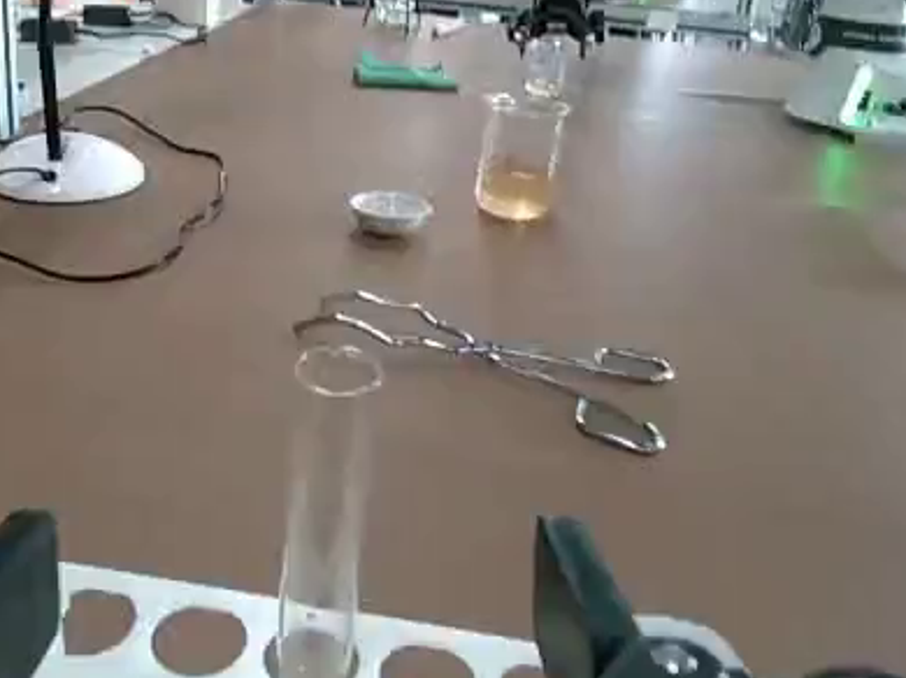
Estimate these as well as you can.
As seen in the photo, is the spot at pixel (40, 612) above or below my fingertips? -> below
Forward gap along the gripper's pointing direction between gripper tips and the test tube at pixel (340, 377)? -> 11.4 cm
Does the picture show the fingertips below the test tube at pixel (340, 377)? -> yes
